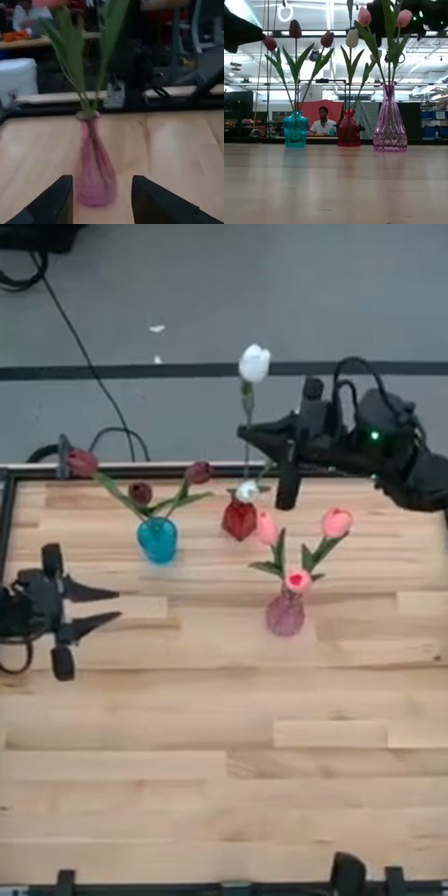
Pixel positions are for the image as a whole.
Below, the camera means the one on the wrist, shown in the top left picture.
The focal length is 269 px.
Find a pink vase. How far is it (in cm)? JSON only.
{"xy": [96, 168], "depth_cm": 40.2}
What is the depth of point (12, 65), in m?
2.52
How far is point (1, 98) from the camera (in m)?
2.66
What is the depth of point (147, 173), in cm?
48.1
